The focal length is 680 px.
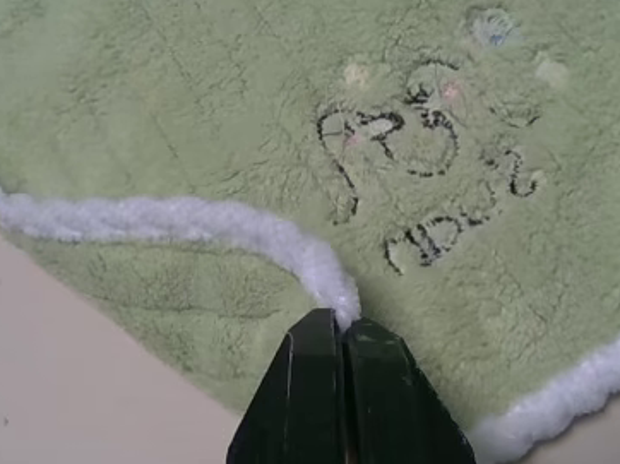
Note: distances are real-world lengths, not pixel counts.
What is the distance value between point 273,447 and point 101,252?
0.253 feet

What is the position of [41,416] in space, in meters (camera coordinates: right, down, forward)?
(-0.062, 0.043, 0.150)

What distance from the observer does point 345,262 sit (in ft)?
0.453

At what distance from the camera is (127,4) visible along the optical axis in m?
0.166

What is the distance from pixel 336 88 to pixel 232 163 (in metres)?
0.028

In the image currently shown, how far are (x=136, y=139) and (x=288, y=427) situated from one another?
8.6cm

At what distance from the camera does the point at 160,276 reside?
14.2 centimetres

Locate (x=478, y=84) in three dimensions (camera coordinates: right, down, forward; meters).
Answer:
(0.037, -0.032, 0.152)

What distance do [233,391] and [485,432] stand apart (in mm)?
52

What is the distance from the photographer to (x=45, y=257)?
0.160m

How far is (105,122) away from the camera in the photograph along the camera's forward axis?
0.157 m

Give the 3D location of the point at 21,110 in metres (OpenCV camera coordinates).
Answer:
(-0.073, -0.030, 0.168)

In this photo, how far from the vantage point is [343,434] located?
92 mm

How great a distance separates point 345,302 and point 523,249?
0.040m

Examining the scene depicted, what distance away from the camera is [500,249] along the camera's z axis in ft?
0.459

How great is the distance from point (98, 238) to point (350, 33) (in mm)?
73

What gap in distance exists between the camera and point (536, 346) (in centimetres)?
13.9

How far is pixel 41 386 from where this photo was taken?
0.501 ft
